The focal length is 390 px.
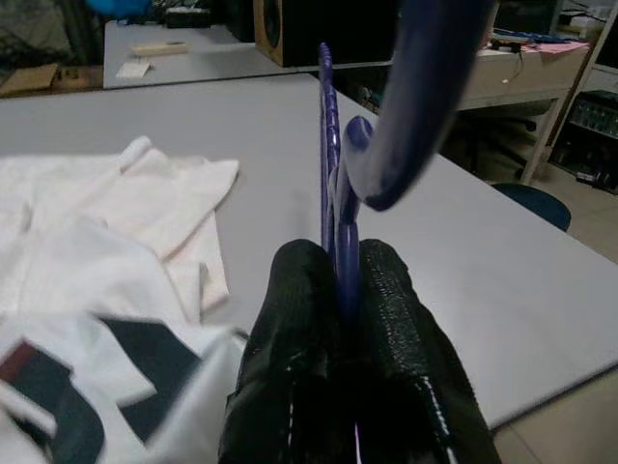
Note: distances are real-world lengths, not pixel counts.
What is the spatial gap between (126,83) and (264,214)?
1.668ft

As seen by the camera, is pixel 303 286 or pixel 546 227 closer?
pixel 303 286

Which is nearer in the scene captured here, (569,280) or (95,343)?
(95,343)

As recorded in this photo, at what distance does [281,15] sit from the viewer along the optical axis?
2.447ft

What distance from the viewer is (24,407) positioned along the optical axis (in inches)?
7.25

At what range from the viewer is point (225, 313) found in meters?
0.258

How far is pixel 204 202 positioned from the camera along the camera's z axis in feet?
1.155

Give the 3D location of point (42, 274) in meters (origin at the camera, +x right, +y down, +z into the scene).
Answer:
(-0.187, 0.032, 0.272)

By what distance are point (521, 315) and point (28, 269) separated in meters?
0.349

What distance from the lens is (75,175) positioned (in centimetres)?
39.8

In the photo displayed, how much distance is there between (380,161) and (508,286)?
0.892 ft

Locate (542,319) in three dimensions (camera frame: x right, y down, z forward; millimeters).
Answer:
(158, 61, 260)

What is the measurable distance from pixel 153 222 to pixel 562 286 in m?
0.325

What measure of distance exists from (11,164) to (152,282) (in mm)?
285

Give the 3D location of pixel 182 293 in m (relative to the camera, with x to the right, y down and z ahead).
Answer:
(-0.088, 0.045, 0.270)

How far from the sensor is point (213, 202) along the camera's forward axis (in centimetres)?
35.2

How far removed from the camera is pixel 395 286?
0.069 m

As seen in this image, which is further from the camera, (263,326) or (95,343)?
(95,343)

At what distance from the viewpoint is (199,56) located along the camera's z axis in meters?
0.853

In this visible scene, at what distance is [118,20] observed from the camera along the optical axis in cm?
116.5

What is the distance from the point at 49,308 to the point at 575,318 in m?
0.347

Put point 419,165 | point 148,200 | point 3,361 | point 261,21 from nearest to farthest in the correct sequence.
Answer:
point 419,165 → point 3,361 → point 148,200 → point 261,21

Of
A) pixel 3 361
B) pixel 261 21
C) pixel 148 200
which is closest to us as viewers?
pixel 3 361
